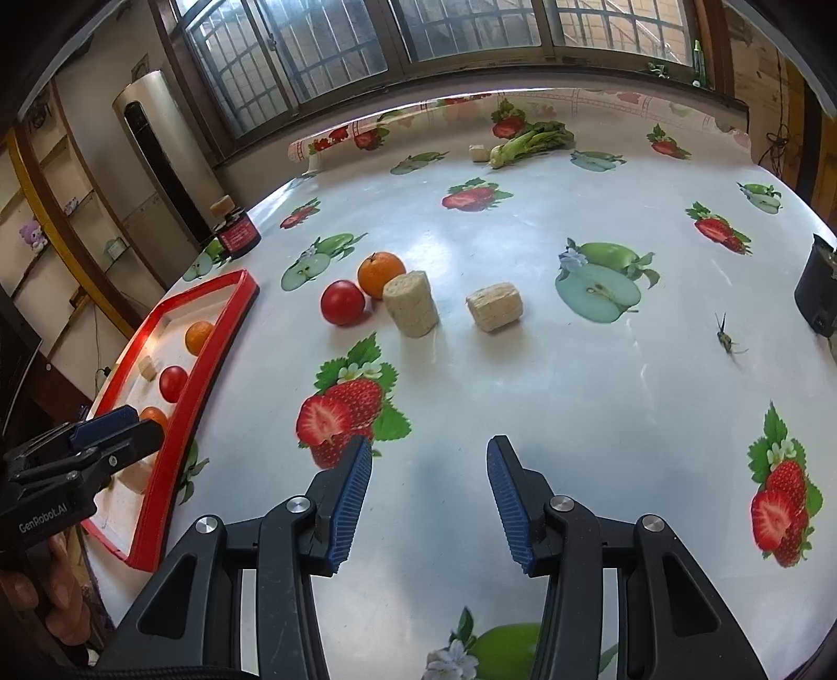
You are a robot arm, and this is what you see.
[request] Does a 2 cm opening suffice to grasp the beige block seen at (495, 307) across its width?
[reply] no
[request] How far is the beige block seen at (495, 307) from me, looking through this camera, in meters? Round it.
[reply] Its depth is about 0.18 m.
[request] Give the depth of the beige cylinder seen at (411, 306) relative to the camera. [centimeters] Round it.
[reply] That's 18 cm.
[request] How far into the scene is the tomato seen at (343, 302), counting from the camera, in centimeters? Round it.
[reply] The depth is 21 cm.
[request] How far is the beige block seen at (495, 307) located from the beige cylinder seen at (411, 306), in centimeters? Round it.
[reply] About 5 cm, straight-line.
